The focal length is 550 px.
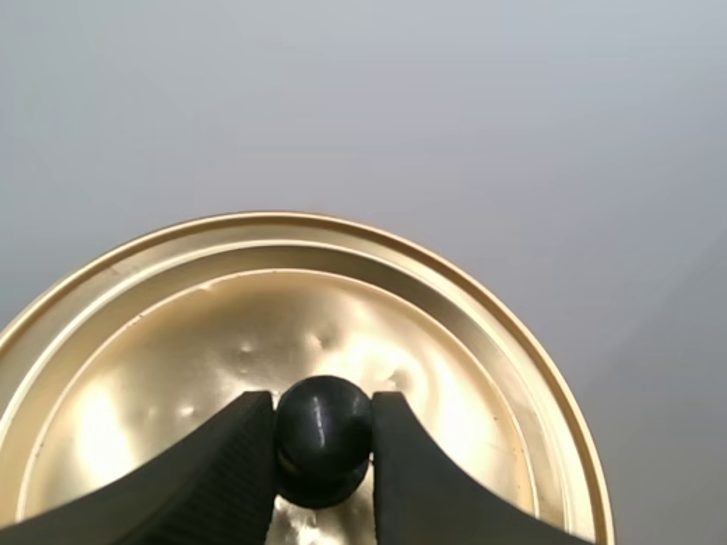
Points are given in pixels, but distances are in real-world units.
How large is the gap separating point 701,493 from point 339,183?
20.25 inches

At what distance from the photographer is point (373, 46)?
414 mm

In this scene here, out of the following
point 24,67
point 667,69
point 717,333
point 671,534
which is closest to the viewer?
point 24,67

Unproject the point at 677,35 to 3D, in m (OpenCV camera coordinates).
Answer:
(0.276, -0.209, 0.466)

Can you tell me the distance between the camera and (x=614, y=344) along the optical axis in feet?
1.603

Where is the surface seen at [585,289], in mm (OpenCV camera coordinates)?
(198, 16, 478)

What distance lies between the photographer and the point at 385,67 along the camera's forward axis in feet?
1.371

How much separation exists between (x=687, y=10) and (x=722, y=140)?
0.120 metres

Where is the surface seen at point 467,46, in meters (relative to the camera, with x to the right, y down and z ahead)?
(0.083, -0.179, 0.429)

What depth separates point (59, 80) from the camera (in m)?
0.370

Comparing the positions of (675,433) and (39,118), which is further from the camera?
(675,433)

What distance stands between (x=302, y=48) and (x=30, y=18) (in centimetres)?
17.8

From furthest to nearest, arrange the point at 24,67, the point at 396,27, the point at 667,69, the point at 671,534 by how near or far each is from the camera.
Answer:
1. the point at 671,534
2. the point at 667,69
3. the point at 396,27
4. the point at 24,67

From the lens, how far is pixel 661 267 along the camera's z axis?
1.617 ft

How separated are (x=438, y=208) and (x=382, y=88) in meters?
0.103

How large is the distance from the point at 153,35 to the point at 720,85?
1.573ft

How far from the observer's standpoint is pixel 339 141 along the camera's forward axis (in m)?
0.417

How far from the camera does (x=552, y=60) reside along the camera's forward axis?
445 mm

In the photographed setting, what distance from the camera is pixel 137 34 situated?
0.377 meters

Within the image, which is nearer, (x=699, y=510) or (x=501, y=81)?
(x=501, y=81)

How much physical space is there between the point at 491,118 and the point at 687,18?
207 millimetres

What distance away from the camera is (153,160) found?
1.268 feet

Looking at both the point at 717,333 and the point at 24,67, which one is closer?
the point at 24,67
